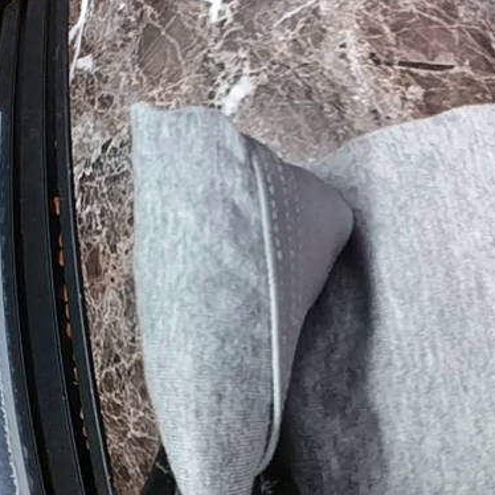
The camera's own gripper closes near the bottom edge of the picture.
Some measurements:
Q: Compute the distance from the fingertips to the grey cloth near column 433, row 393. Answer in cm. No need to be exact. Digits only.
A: 5
